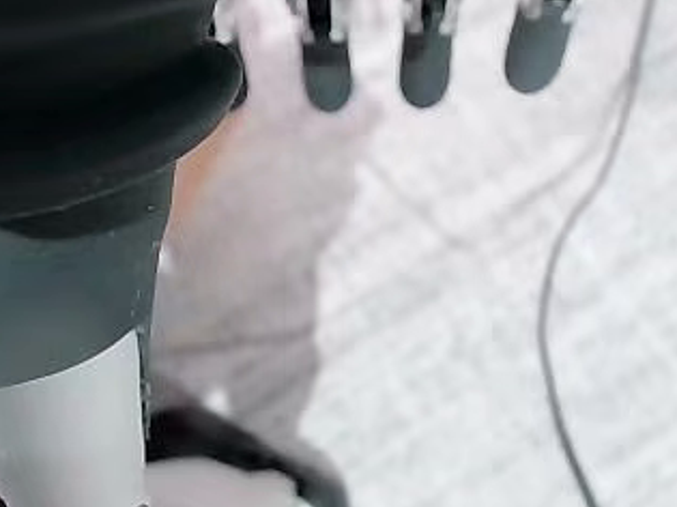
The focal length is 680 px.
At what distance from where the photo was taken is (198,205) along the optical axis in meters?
0.653

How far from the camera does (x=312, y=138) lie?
2.223 ft

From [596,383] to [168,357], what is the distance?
0.379 metres

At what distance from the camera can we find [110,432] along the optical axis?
83 millimetres

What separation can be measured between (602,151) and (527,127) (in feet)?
0.247

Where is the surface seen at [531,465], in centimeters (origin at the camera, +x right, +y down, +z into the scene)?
(16.4, 18.0, 57.6)

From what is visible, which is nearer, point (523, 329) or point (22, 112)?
point (22, 112)

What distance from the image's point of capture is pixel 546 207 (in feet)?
2.150

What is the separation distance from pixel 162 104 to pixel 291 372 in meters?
0.549

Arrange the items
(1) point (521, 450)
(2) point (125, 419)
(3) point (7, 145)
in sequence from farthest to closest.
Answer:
(1) point (521, 450) > (2) point (125, 419) > (3) point (7, 145)

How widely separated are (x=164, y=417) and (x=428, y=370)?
0.235 metres

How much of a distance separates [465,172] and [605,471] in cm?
29.6

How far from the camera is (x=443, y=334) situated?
61.2 centimetres

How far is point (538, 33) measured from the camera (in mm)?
165

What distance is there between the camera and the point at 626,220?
651mm

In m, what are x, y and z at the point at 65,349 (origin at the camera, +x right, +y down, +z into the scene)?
(-0.030, 0.010, 0.073)

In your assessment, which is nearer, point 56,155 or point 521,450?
point 56,155

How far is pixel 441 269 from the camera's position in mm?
633

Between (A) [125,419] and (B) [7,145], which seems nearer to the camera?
(B) [7,145]

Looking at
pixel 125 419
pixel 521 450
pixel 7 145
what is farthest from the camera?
pixel 521 450

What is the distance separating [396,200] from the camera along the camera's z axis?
656mm

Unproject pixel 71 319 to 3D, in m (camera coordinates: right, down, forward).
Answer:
(-0.028, 0.007, 0.072)
